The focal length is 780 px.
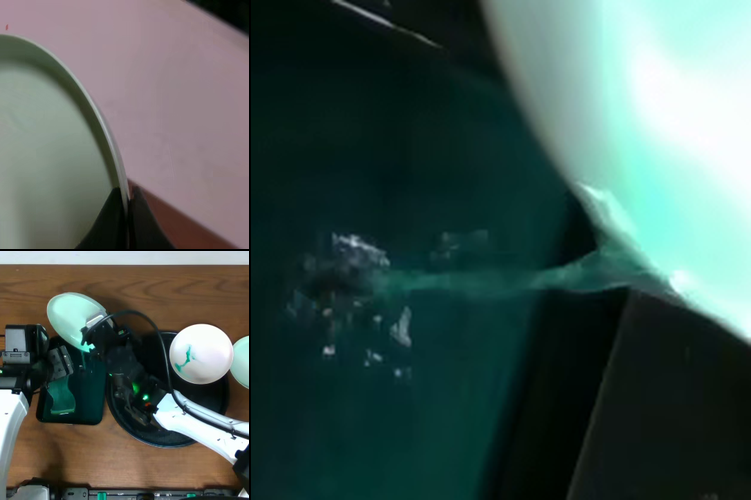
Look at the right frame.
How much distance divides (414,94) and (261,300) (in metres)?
0.087

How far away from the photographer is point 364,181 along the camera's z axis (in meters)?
0.255

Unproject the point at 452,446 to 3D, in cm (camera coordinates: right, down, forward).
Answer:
(-1.7, 6.7, 26.8)

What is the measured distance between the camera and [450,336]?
26.9 centimetres

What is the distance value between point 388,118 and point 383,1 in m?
0.038

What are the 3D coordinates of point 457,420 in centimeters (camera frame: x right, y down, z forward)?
(-1.5, 5.8, 26.9)

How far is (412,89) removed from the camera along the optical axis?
0.868 ft

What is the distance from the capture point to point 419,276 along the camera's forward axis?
26.4 centimetres

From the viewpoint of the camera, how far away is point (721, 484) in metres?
0.319

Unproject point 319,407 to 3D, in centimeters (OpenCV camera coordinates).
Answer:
(-5.8, 5.1, 24.5)

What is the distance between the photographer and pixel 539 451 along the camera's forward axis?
276mm

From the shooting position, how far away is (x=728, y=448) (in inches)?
12.63

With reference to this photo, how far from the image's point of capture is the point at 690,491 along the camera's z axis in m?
0.312

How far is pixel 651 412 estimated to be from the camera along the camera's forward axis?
0.304m

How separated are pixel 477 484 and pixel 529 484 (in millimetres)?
18

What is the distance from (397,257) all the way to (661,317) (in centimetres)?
10.4
